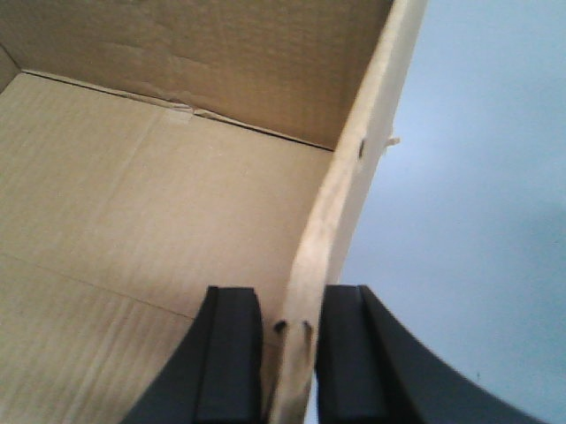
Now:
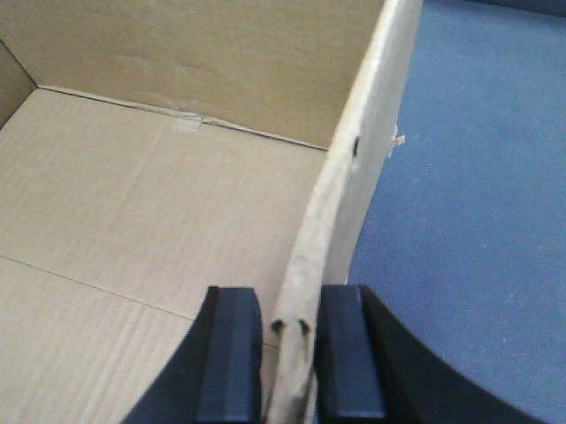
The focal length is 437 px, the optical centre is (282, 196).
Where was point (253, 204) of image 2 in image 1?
[250, 200]
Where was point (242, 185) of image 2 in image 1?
[239, 180]
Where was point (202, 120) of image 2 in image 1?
[193, 112]
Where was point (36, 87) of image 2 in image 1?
[20, 71]
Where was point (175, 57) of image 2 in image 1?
[171, 48]
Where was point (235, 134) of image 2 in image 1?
[231, 127]
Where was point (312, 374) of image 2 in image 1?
moved
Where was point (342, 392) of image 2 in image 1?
on the gripper
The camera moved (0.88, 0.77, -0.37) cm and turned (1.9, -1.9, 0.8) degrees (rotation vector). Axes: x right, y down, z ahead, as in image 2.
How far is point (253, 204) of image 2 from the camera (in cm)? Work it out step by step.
Same point in image 1: (250, 200)
Lens distortion: small
Without the rotation = (250, 200) rotated by (-1.9, 1.9, -0.8) degrees = (265, 215)
Disparity in x = 265 - 253 = 12 px
Pixels from centre = 265 - 282 = -17 px
Depth = (focal length × move right - pixels from centre × move ahead) / disparity = (437 × 0.88 - (-17) × (-0.37)) / 12 = (384.56 - 6.29) / 12 = 378.27 / 12 = 31.5 cm
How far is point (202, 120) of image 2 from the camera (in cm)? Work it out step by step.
Same point in image 1: (193, 112)
Lens distortion: small
Without the rotation = (193, 112) rotated by (-1.9, 1.9, -0.8) degrees = (207, 129)
Disparity in y = 129 - 120 = 9 px, too small to triangulate
Depth ≈ 35.9 cm
